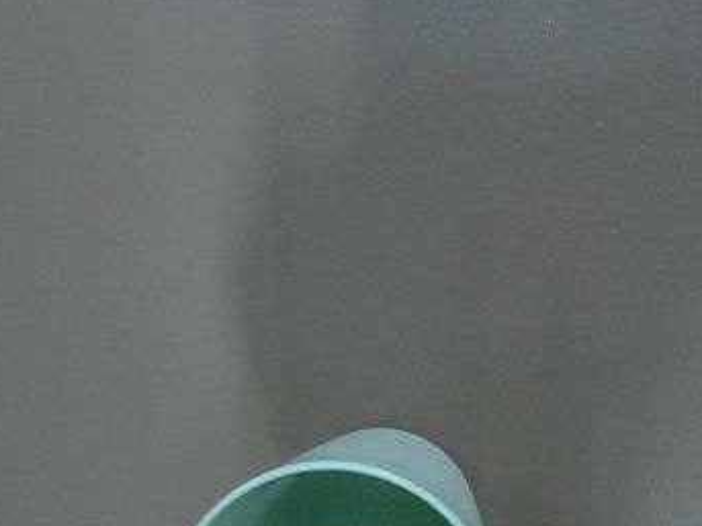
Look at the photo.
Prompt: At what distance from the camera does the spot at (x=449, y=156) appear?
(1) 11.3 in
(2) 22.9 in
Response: (1) 11.3 in

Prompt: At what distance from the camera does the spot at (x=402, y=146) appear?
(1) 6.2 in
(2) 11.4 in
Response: (2) 11.4 in

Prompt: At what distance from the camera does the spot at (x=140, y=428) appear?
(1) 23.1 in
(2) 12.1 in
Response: (2) 12.1 in

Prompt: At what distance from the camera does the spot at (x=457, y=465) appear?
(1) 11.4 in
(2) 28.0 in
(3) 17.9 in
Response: (1) 11.4 in

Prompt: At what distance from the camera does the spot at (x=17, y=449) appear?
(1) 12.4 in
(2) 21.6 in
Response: (1) 12.4 in

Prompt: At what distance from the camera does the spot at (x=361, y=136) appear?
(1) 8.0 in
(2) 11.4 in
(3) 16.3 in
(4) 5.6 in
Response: (2) 11.4 in

